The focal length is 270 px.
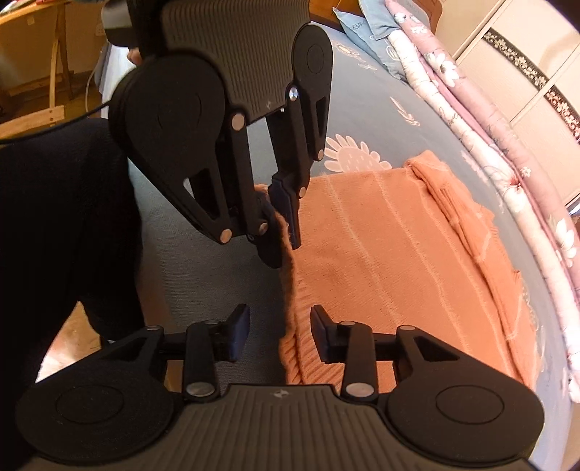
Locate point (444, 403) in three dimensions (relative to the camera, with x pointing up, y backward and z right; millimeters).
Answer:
(-34, -44, 36)

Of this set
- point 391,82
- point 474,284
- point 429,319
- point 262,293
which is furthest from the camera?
point 391,82

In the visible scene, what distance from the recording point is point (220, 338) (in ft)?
0.32

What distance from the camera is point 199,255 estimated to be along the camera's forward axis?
0.652 feet

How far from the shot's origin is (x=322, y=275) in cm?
23.0

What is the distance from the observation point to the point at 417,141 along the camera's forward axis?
1.675 ft

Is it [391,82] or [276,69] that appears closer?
[276,69]

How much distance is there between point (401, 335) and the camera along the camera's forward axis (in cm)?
8.8

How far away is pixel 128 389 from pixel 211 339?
4.4 cm

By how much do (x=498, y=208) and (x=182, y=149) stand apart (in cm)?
85.1

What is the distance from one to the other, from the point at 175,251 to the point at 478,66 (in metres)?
2.80

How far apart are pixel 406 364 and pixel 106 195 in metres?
0.26

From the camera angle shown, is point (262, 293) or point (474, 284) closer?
point (262, 293)

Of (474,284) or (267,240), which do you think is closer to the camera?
(267,240)

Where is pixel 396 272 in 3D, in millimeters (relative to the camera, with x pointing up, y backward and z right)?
(-25, -264, 120)

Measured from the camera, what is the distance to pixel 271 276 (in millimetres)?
212

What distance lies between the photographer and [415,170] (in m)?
0.38

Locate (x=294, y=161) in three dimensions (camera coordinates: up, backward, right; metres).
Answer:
(0.050, -0.149, 0.007)

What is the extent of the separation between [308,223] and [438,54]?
1011mm

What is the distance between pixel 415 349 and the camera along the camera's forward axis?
7.6 cm

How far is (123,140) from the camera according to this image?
0.232 ft

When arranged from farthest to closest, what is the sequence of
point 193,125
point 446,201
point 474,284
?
point 446,201 → point 474,284 → point 193,125

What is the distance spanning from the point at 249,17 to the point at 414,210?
0.32 meters
